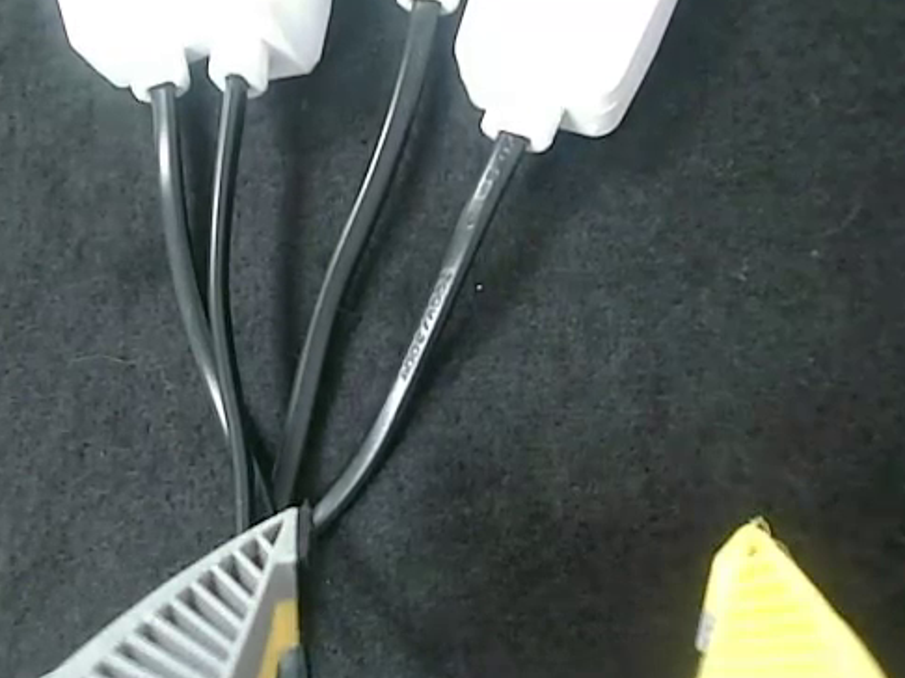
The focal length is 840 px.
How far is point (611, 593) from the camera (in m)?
0.14
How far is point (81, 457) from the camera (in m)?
0.17
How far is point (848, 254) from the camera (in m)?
0.14
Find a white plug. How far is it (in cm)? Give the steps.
Pixel: (140, 17)
Edges: (66, 28), (324, 28)
Size in the image = 324 - 66 = 258 px
Real size ≈ 5.2 cm
Distance from the camera = focal length * real size / size in the image = 840 * 5.2 / 258 = 16.9 cm
